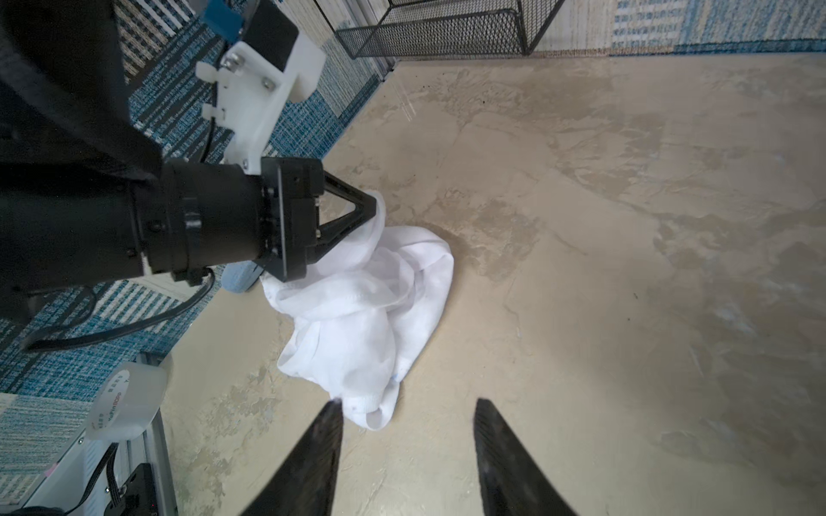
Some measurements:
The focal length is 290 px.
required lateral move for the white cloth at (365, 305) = Left
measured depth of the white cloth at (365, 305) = 25.1cm
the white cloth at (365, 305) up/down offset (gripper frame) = Down: 6.3cm
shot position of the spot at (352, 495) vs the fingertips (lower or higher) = Lower
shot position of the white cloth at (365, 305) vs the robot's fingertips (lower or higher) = Higher
